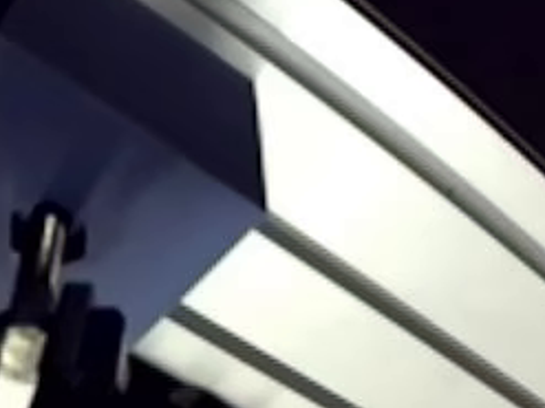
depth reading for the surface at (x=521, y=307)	31.1 cm
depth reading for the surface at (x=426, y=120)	26.4 cm
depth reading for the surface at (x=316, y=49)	24.9 cm
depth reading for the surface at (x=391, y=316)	31.3 cm
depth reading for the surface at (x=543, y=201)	28.4 cm
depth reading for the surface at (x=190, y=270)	20.4 cm
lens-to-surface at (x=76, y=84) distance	17.6 cm
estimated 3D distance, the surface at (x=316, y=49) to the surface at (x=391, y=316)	11.3 cm
